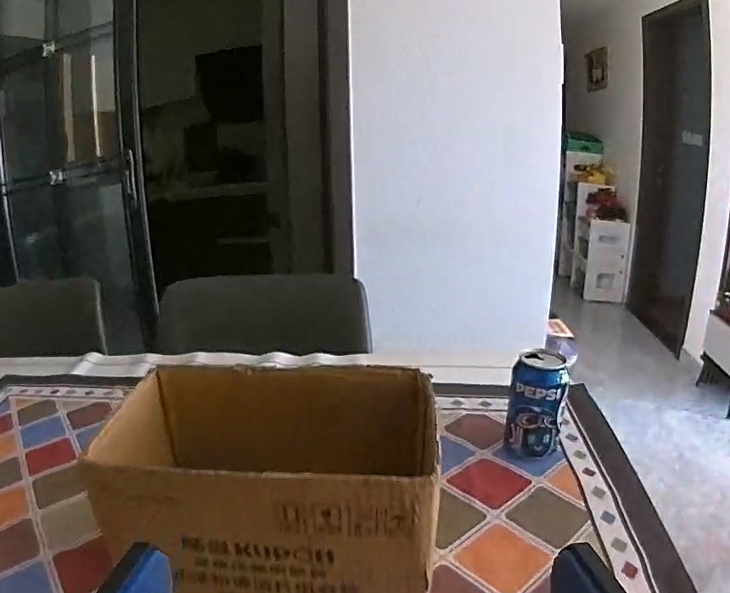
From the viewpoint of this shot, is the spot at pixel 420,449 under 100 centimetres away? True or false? true
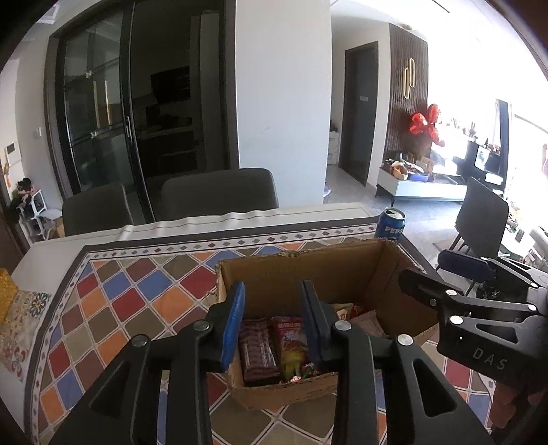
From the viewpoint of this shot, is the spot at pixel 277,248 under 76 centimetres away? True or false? true
